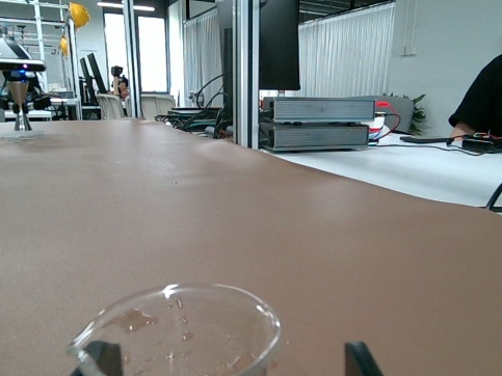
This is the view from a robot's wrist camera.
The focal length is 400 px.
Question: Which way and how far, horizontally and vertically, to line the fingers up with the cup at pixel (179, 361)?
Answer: You'd go 0.9 inches to the left and 0.2 inches down.

